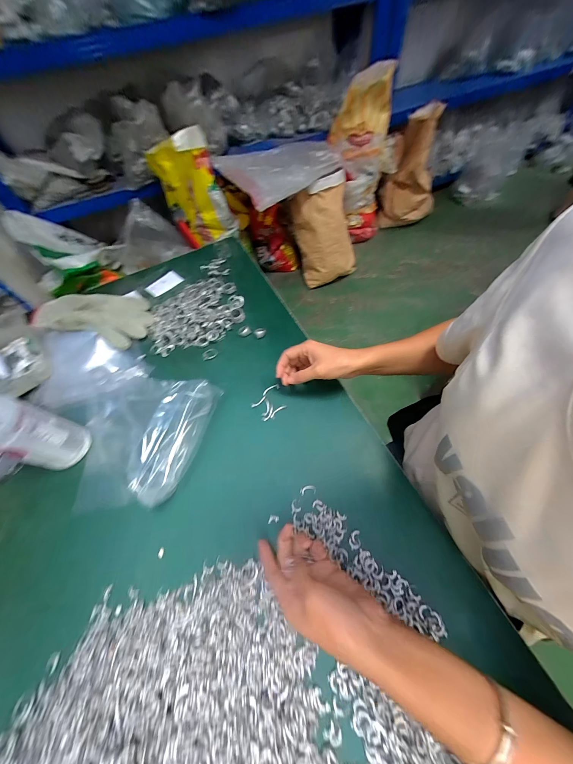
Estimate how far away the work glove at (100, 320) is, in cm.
50.9
